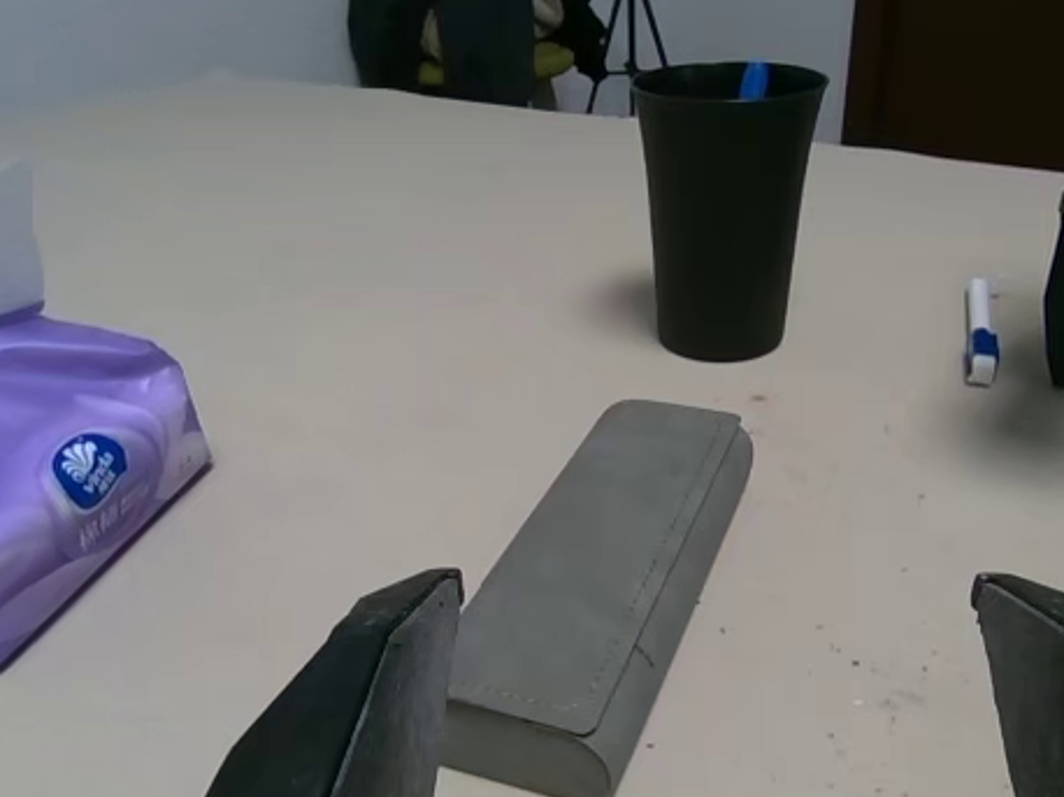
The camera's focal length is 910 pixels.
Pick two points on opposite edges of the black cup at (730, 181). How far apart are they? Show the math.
True size ≈ 13.2 cm
Edge pixels: (730, 63), (730, 361)
Size in the image = 361 - 63 = 298 px
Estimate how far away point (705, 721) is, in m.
0.240
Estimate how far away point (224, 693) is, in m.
0.253
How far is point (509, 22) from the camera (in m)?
1.547
